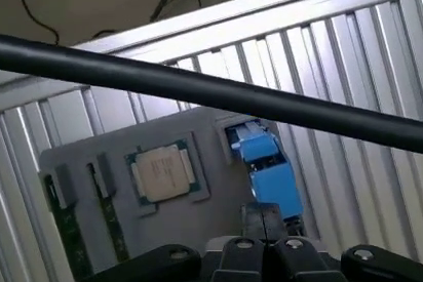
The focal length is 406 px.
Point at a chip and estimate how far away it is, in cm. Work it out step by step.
Position in the image: (163, 170)
Edge pixels: (135, 182), (190, 165)
Span in the image = sqrt((190 - 135)^2 + (182 - 165)^2) = 58 px
Physical span ≈ 4.8 cm
Depth = focal length * physical span / span in the image = 406 * 4.8 / 58 = 33.6 cm
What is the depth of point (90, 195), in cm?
34.4
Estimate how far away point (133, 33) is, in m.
0.346
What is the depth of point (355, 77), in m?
0.349
